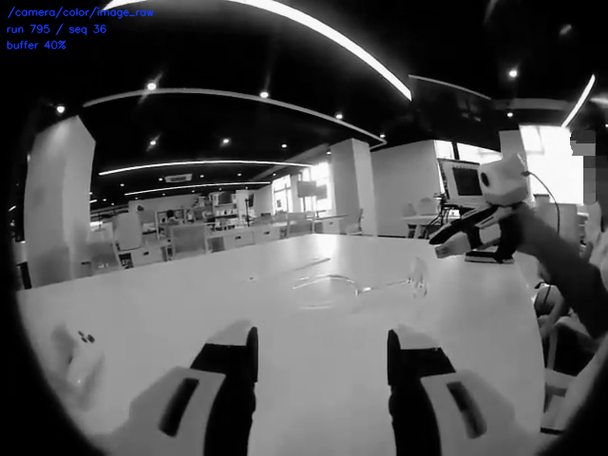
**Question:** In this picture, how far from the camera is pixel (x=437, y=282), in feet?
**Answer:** 1.2

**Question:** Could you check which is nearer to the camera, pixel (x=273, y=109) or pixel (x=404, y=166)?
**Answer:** pixel (x=273, y=109)

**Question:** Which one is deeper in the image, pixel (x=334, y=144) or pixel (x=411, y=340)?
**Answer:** pixel (x=334, y=144)

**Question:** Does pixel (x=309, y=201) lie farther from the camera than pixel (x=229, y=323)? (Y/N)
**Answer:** Y

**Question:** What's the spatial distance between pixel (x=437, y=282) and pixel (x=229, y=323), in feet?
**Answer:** 1.3

